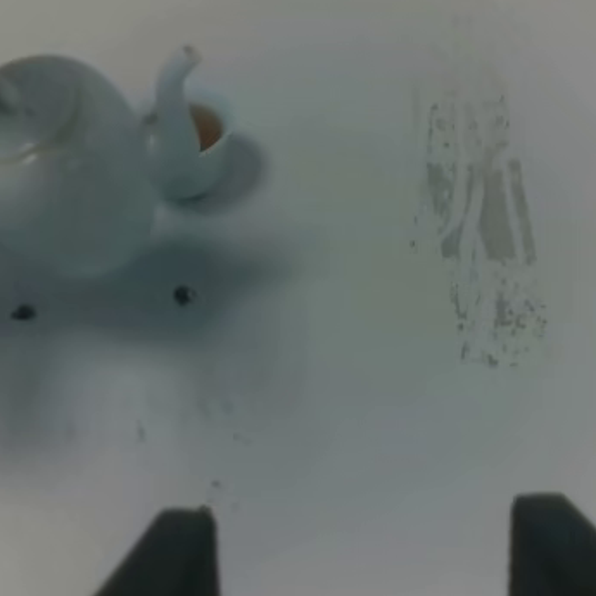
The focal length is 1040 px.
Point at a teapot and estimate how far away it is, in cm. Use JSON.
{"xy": [57, 173], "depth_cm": 34.0}
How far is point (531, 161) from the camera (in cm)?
50.6
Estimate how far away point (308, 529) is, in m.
0.387
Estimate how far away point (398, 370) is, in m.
0.432
